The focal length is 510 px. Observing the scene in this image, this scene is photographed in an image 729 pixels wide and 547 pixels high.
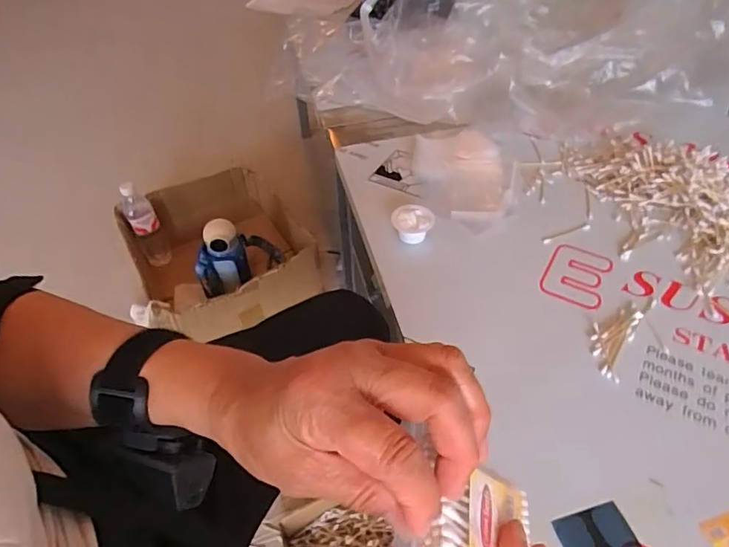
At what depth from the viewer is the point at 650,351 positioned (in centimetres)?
52.9

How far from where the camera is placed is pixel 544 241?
2.107 feet

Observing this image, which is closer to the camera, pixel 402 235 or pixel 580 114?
pixel 402 235

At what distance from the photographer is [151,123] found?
5.004 feet

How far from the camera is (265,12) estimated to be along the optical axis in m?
1.192

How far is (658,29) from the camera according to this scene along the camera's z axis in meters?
0.787

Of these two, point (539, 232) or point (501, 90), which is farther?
point (501, 90)

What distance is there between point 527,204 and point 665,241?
173 millimetres

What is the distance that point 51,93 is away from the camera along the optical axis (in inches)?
60.76

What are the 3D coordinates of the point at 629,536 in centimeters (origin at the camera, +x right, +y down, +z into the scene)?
(21.7, 21.5, 41.5)

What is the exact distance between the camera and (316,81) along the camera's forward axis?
0.937 m

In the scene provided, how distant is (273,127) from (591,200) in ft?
3.293

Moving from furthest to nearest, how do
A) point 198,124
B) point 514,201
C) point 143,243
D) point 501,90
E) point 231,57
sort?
1. point 198,124
2. point 231,57
3. point 143,243
4. point 501,90
5. point 514,201

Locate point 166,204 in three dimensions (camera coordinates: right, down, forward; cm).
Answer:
(-47.8, -16.8, 122.6)

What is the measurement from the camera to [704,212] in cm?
63.1

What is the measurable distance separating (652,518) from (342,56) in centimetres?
92.3

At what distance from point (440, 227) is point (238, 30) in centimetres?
91.8

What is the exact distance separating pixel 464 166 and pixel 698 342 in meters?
0.366

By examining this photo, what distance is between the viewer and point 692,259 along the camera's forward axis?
0.608m

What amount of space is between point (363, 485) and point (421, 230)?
44.5 cm

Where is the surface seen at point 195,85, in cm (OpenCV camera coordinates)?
(-48.3, -53.7, 144.6)

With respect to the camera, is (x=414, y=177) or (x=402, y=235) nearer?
(x=402, y=235)

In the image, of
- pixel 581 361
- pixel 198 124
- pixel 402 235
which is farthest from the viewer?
pixel 198 124
